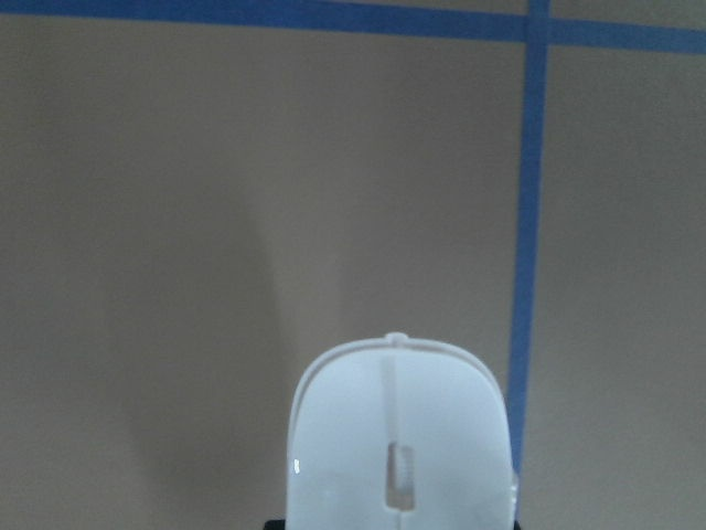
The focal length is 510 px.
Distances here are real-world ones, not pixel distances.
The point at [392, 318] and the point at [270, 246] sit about 2 inches from each other.
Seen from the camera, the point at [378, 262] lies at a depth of 8 inches.
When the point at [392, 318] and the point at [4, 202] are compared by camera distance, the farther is the point at [392, 318].
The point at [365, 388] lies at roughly 6 inches from the camera.
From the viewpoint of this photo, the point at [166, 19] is 7 inches away.
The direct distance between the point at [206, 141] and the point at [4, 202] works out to 3 inches.
